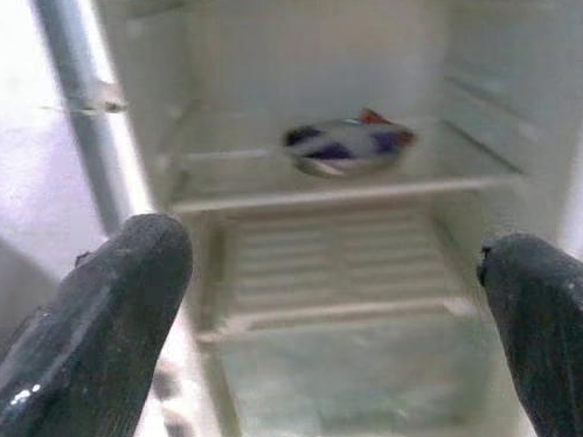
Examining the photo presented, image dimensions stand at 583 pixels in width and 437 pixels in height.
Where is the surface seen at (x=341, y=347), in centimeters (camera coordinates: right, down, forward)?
(6.2, 15.9, 57.6)

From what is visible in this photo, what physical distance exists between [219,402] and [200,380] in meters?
0.084

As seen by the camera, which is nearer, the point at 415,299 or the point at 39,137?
the point at 415,299

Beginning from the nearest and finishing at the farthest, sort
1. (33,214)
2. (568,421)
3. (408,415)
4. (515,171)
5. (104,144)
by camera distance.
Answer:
(568,421)
(104,144)
(515,171)
(408,415)
(33,214)

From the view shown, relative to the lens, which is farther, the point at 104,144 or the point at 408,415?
the point at 408,415

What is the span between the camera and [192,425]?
51.0cm

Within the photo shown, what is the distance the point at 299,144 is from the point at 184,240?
0.445 m

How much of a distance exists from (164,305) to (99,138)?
1.003ft

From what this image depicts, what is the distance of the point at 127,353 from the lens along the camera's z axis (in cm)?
7.2

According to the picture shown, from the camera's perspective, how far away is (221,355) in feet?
1.862

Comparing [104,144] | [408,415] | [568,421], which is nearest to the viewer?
[568,421]

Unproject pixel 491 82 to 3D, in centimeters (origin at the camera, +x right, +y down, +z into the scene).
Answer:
(22.4, -15.3, 52.4)

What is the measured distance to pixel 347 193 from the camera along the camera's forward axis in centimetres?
48.5

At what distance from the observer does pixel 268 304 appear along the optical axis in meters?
0.565

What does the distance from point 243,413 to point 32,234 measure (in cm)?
55.6

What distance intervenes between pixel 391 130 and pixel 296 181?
5.14 inches

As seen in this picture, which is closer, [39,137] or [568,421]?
[568,421]

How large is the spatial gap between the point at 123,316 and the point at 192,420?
1.623ft

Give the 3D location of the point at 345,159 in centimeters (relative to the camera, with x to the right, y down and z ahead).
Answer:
(5.7, -6.4, 50.4)

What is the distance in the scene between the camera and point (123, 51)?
389 mm

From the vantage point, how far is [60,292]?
68 mm

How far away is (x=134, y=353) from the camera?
7.5cm

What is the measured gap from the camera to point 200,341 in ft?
1.797
